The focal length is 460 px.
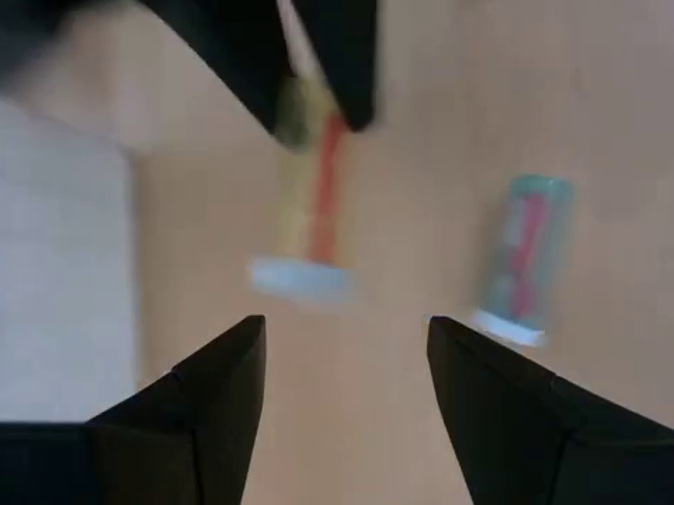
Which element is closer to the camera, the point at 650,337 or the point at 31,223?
the point at 650,337

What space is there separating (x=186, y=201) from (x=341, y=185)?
0.109 metres

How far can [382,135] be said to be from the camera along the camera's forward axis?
0.233 metres

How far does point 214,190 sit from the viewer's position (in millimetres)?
277

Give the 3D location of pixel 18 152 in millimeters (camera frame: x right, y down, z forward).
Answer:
(-164, -52, 221)

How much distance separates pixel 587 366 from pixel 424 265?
0.078 metres

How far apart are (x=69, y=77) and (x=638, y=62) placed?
1.230 feet

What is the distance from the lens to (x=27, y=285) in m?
0.204

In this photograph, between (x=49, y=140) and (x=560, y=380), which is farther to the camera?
(x=49, y=140)

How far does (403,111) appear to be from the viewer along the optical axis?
22.9 centimetres

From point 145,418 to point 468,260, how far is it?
0.177m

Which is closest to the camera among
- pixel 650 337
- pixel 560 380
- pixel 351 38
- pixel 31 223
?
pixel 560 380

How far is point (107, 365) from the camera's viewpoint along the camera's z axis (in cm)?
24.3

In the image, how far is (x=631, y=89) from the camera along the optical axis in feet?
0.619

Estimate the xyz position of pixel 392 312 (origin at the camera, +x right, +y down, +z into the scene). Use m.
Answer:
(0.026, 0.029, 0.224)

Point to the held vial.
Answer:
(312, 211)

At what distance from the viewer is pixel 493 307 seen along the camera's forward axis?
0.202 meters

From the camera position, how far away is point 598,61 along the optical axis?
194 mm
